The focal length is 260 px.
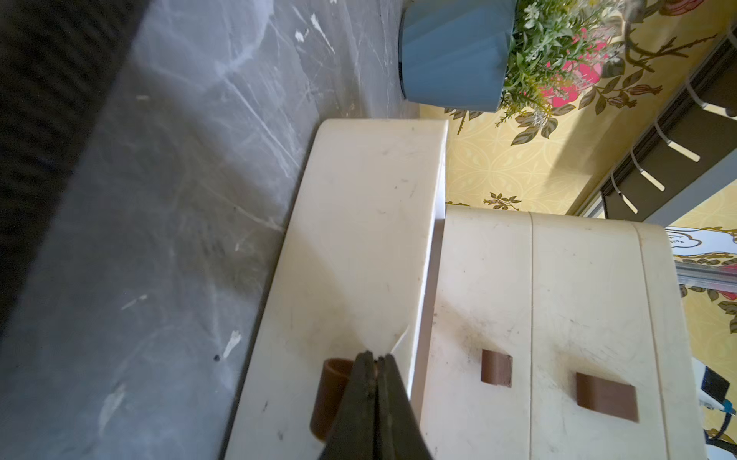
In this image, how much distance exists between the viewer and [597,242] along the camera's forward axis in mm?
214

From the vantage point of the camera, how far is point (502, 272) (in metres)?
0.23

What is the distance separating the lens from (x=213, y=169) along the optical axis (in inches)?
3.91

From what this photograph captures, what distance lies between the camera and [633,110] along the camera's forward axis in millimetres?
429

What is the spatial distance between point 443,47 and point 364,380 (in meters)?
0.32

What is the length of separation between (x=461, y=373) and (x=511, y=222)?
0.431ft

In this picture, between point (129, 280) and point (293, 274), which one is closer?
point (129, 280)

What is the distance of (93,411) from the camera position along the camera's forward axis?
0.237ft

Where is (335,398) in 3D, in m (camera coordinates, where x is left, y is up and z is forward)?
(0.012, -0.056, 0.088)

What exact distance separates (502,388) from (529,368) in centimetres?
2.5

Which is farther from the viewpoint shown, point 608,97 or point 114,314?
point 608,97

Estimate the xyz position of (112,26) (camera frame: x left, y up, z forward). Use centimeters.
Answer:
(6.8, 4.8, 6.7)

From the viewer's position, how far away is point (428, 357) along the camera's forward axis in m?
0.21

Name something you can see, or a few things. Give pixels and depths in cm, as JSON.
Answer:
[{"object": "brown handle", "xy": [330, 390], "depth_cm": 9.0}]

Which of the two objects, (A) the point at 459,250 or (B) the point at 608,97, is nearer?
(A) the point at 459,250

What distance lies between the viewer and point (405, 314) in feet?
0.36

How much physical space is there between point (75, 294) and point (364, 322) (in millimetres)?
91

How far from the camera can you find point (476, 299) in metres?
0.22
